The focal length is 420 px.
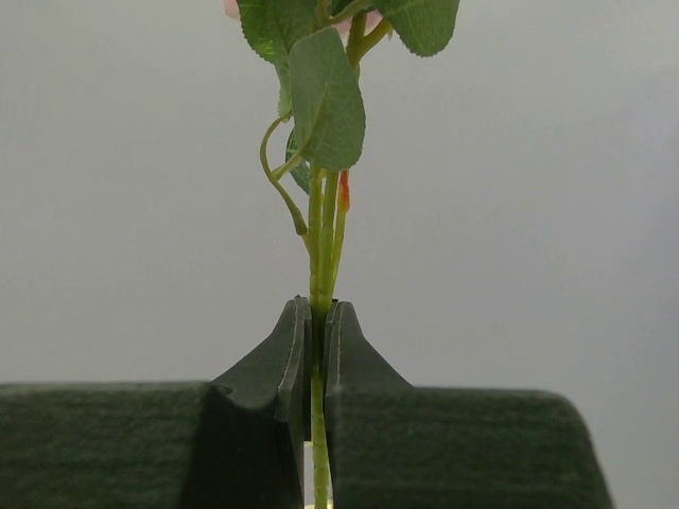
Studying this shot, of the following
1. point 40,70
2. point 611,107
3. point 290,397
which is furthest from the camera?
point 611,107

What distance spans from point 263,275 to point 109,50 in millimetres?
296

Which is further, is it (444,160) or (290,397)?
(444,160)

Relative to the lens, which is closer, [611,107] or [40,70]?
[40,70]

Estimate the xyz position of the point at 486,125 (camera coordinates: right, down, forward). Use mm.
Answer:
(169, -158, 487)

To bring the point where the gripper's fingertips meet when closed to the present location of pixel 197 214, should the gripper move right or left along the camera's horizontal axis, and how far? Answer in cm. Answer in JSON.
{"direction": "left", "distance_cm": 15.7}

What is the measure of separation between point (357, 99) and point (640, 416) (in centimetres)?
61.5

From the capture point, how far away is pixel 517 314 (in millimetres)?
517

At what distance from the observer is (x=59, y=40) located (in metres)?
0.442

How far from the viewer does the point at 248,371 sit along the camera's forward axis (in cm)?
8.4

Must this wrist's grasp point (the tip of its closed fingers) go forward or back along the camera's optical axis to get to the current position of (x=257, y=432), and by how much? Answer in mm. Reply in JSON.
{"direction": "back", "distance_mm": 100}

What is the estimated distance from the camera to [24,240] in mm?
453

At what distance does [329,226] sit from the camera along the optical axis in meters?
0.123

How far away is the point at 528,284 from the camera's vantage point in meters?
0.519

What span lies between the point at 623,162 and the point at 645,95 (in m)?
0.080

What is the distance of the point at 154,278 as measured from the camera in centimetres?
46.9

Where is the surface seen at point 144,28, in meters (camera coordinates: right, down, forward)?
(-0.217, -0.253, 0.449)

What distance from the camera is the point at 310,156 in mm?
111

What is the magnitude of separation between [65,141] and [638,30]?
2.184ft

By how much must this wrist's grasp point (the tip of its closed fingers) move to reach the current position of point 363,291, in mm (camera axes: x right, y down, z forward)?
(31, 19, 351)

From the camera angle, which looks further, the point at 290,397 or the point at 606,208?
the point at 606,208

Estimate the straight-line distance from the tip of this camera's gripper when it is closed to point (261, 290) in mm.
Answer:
343

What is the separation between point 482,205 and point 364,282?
17.1cm

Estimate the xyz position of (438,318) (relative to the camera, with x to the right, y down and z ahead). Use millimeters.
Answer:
(117, 72, 507)

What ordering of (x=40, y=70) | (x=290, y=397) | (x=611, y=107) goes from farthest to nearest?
(x=611, y=107), (x=40, y=70), (x=290, y=397)

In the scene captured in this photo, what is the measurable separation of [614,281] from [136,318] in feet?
1.920

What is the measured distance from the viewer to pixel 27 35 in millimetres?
438
